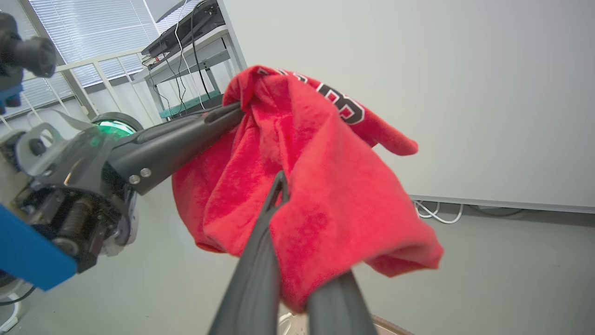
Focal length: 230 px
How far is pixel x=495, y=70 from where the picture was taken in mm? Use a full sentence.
The scene depth at pixel x=495, y=70 is 471 millimeters.

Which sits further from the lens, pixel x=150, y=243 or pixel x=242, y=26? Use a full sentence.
Of pixel x=242, y=26 and pixel x=150, y=243, the camera is farther from pixel x=150, y=243.

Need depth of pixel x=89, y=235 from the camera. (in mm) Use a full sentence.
Measured from the camera, pixel x=89, y=235 is 97 millimeters away.

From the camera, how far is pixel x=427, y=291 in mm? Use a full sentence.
The distance between the camera and pixel x=427, y=291 comes out to 542 millimeters.

